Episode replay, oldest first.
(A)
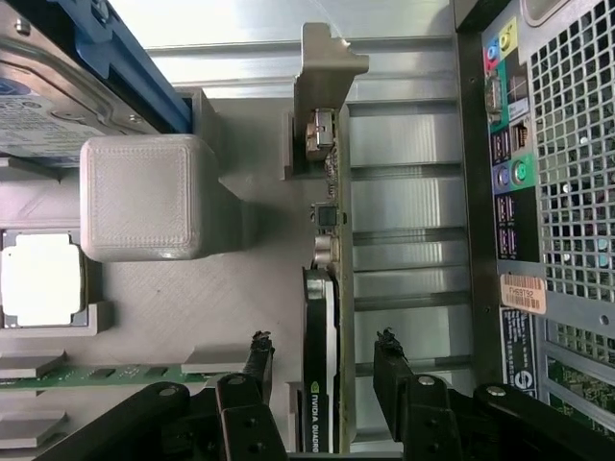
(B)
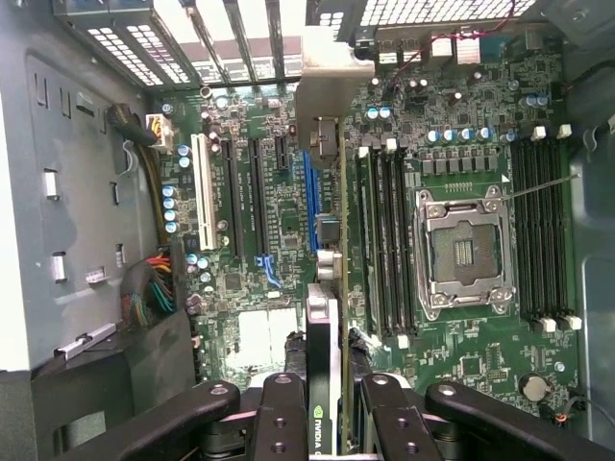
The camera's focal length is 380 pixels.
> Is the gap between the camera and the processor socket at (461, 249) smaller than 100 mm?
no
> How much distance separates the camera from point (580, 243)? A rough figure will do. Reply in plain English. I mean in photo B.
295 mm.
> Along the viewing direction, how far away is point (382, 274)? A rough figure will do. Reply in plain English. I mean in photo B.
296 mm or so.
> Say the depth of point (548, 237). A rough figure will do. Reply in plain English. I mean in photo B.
The camera is 297 mm from point (548, 237).
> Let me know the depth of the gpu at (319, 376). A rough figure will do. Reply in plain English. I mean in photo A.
The depth is 148 mm.
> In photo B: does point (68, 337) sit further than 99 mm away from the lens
yes
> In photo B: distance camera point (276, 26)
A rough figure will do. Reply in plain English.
It's 211 mm away.
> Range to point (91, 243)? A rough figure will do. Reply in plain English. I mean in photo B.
It's roughly 202 mm from the lens.
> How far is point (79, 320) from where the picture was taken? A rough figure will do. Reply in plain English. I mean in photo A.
Approximately 207 mm.
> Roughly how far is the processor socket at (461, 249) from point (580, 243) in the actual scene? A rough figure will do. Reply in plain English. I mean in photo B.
Around 94 mm.
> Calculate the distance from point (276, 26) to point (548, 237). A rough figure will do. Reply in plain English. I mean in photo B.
~255 mm
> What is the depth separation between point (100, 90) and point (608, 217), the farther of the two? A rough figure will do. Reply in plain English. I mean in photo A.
24 mm, approximately.
